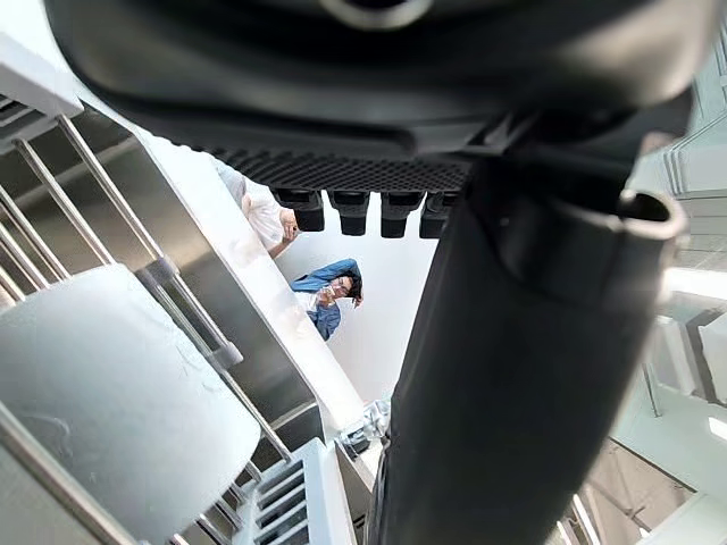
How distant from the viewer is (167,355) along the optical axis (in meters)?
0.178

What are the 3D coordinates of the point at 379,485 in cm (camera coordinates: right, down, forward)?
(-0.1, 5.0, 8.7)

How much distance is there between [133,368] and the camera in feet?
0.511

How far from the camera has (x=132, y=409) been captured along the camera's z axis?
14.7cm

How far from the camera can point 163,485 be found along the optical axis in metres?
0.145

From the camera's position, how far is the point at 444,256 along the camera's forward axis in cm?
5.9

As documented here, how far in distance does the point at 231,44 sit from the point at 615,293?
0.056 metres

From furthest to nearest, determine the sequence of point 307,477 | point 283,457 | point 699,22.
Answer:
point 283,457
point 307,477
point 699,22

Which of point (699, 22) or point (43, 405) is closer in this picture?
point (699, 22)

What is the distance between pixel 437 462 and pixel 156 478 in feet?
0.469

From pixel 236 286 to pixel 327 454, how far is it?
0.214 metres

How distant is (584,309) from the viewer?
0.149 feet

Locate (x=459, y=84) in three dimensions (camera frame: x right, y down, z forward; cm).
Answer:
(0.9, -2.5, 4.1)

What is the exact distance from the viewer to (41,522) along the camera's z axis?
9.7cm

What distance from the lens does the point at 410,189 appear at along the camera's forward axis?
0.081 meters

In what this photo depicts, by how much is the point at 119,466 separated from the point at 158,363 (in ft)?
0.163

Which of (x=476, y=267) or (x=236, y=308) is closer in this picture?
(x=476, y=267)

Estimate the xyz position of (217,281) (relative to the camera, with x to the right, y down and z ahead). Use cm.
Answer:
(-19.1, -1.1, 38.8)

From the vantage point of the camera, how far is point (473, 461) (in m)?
0.058

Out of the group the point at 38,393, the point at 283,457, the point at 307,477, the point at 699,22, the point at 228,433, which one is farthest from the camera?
the point at 283,457

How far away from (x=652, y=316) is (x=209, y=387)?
209 millimetres
